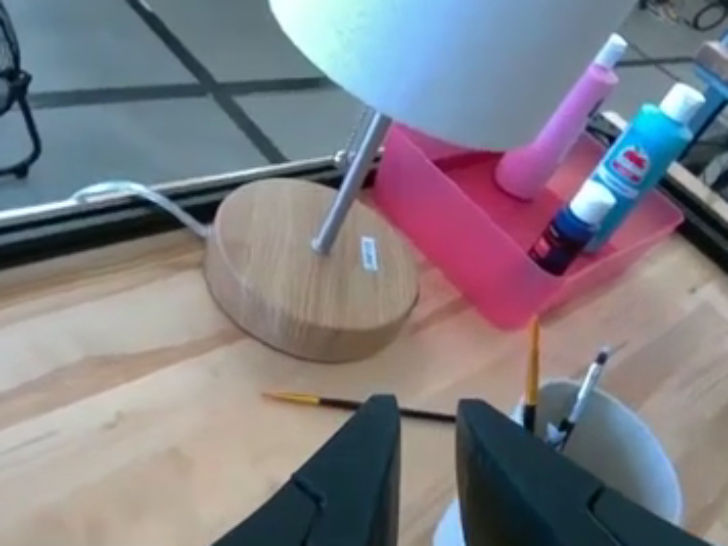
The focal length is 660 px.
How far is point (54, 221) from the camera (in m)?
0.386
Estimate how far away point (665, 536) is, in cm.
6.2
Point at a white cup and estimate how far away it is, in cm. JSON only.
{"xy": [616, 448], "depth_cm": 32.0}
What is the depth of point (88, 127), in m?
1.943
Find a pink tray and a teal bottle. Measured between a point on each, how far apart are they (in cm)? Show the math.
Pink tray: at (467, 223), depth ≈ 49.1 cm
Teal bottle: at (643, 152), depth ≈ 56.3 cm
Offset in the image plane ≈ 17.7 cm
Depth offset = 56.3 - 49.1 = 7.2 cm
Distance = sqrt(offset in the image plane^2 + depth offset^2) = sqrt(17.7^2 + 7.2^2) = 19.1 cm
